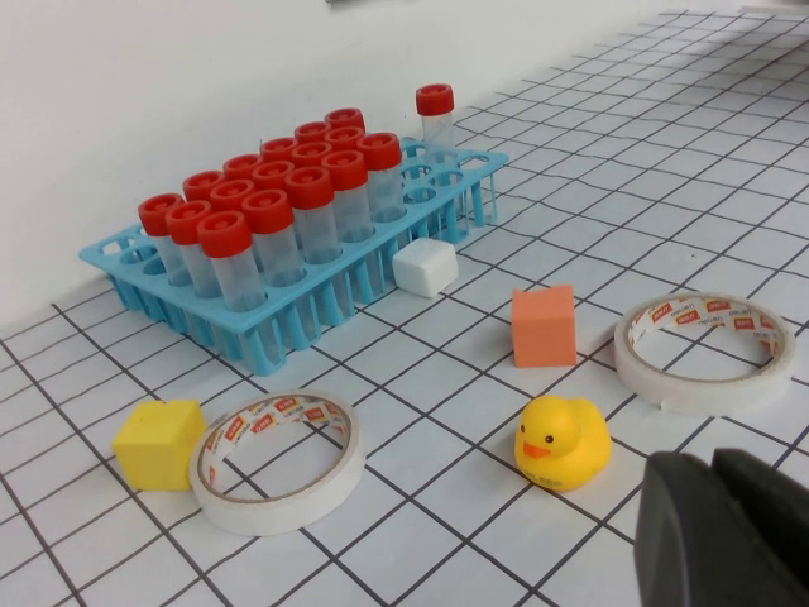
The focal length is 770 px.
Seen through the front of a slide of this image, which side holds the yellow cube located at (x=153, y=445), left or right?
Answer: Left.
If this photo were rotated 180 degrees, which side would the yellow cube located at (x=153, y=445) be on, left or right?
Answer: Right.
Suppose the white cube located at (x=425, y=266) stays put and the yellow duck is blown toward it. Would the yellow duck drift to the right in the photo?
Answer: No.
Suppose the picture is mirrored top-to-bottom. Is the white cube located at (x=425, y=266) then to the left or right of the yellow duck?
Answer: Left.
